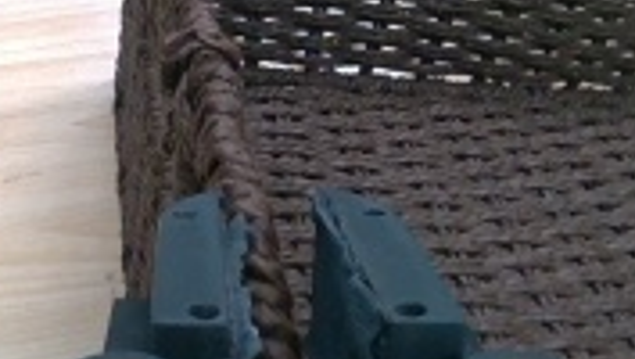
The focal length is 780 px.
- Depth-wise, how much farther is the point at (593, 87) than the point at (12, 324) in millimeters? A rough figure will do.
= 125
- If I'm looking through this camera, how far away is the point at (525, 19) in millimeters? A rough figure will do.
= 320
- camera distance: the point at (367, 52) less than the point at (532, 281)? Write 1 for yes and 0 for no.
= 0
